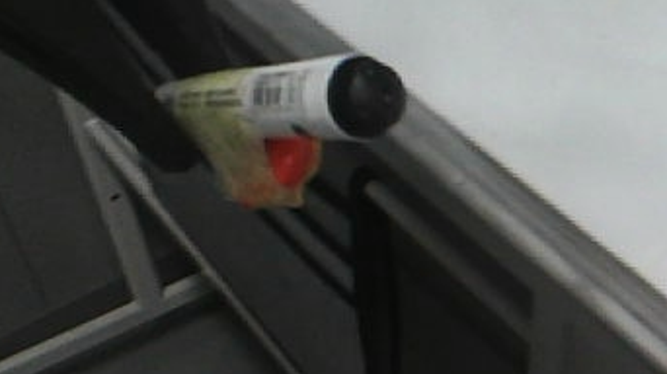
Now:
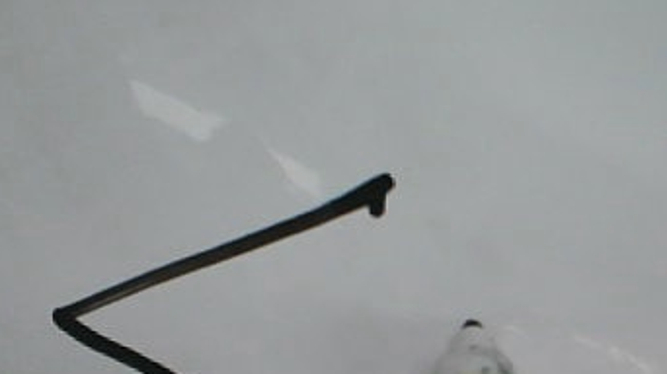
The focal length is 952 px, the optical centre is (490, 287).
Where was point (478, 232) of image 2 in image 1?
out of view
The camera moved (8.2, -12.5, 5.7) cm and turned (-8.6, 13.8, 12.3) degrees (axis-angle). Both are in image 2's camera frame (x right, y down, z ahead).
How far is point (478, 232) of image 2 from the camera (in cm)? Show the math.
Match in image 1: out of view, so can't triangulate
Depth ~ 19.4 cm
